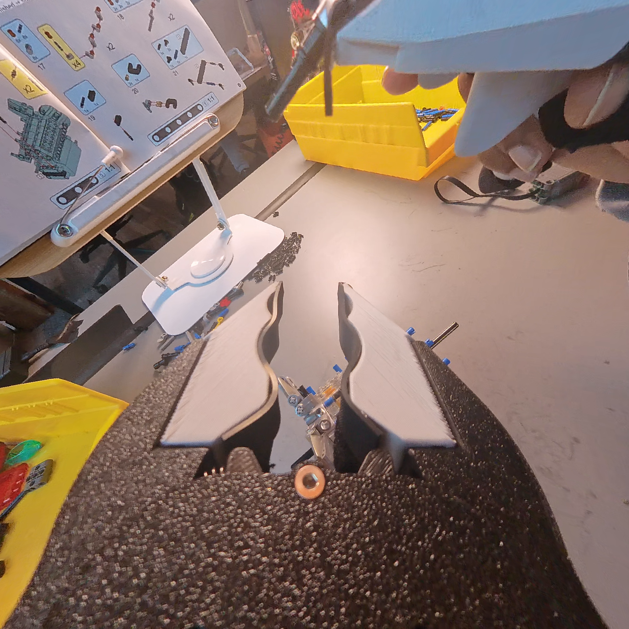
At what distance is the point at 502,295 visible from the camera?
24.6 centimetres

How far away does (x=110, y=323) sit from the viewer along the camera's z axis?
42.8 cm

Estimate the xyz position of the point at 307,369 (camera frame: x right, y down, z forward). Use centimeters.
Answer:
(-0.7, 5.6, 26.8)

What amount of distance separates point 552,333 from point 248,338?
248 millimetres

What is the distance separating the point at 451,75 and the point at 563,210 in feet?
0.852

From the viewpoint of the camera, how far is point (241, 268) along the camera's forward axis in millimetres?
394

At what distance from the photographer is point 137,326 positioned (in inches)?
15.76

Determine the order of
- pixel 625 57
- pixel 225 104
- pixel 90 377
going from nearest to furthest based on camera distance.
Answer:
pixel 625 57 → pixel 225 104 → pixel 90 377

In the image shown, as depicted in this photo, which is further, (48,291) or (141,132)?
(48,291)

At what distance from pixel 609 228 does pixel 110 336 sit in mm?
625

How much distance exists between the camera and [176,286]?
1.359 ft

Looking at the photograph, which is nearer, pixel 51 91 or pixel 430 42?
pixel 430 42

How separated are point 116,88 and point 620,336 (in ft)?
1.594

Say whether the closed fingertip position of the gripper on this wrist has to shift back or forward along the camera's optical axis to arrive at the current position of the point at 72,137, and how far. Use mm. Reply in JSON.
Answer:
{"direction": "forward", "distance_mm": 84}

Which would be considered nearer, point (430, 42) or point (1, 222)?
point (430, 42)

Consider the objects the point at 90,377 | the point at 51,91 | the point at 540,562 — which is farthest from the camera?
the point at 90,377

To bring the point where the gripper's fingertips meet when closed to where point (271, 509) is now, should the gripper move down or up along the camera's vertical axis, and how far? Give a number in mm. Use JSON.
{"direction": "down", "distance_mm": 50}

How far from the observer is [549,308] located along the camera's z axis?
226 millimetres

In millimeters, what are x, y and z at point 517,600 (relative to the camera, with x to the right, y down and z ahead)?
(30, 42, 39)

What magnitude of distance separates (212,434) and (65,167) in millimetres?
306

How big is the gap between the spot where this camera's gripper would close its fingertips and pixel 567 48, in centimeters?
11.8

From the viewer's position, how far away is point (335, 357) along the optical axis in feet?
0.870

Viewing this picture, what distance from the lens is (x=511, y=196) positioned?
29.8 cm

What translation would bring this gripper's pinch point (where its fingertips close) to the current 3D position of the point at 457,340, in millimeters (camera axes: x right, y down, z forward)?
(128, 38, 83)

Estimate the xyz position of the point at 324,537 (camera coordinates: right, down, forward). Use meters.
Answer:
(0.002, 0.038, 0.045)

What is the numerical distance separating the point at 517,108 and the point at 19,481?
1.684ft

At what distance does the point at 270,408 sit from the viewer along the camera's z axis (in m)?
0.071
